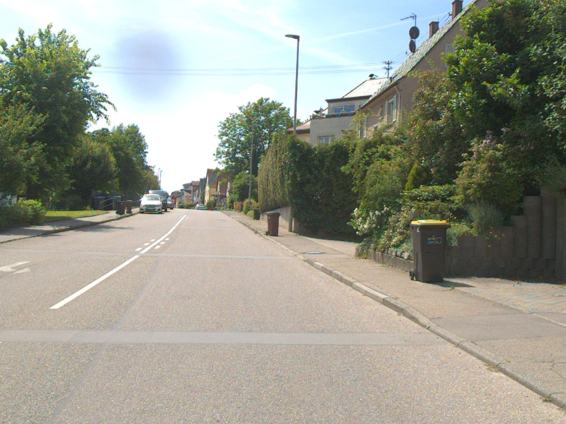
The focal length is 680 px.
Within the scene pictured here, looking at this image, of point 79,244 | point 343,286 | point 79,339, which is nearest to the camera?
point 79,339

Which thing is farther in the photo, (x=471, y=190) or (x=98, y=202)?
(x=98, y=202)

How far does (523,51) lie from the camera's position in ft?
46.9

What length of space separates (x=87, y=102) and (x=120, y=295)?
83.8 feet

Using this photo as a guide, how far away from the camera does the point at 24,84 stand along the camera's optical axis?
33088 millimetres

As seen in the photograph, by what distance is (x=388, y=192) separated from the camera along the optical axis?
57.2ft

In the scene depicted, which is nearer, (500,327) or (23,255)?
(500,327)

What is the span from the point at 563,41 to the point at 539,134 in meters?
1.74

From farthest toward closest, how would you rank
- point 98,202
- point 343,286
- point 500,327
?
point 98,202
point 343,286
point 500,327

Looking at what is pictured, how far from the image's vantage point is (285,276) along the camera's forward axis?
14.1 metres

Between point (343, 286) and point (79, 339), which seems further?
point (343, 286)

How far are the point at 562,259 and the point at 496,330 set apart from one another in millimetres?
6455

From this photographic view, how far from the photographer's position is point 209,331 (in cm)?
807

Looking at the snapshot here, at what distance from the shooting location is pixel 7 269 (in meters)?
13.9

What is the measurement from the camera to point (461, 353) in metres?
7.12

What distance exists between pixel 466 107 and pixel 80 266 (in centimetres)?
920

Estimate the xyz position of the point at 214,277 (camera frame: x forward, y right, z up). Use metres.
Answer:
(13.51, -1.37, -1.24)

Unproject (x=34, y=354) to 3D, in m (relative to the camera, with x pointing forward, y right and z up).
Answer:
(6.71, -2.47, -1.35)

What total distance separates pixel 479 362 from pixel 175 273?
8529mm

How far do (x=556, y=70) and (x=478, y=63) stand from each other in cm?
167

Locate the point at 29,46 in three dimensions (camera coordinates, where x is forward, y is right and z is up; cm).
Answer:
(3322, -1256, 780)

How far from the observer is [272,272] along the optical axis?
48.4 ft

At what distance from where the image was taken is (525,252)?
1381 cm
